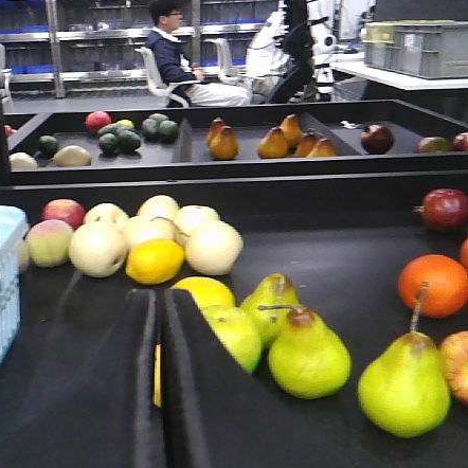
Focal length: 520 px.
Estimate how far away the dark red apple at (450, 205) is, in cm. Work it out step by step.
Real size: about 7.8 cm
Edges: (429, 227), (463, 192)
Size in the image = sqrt((463 - 429)^2 + (227 - 192)^2) = 49 px
Depth = focal length * real size / size in the image = 520 * 7.8 / 49 = 82.8 cm
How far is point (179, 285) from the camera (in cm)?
64.3
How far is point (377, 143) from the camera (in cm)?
131.7
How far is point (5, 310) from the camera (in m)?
0.583
